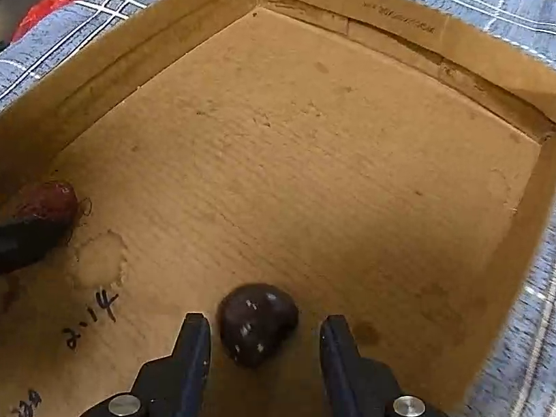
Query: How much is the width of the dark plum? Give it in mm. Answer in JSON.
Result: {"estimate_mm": 26}
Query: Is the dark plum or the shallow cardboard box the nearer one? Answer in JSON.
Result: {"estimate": "dark plum"}
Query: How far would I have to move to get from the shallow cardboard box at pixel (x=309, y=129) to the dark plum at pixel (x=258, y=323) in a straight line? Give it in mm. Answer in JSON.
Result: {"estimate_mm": 100}
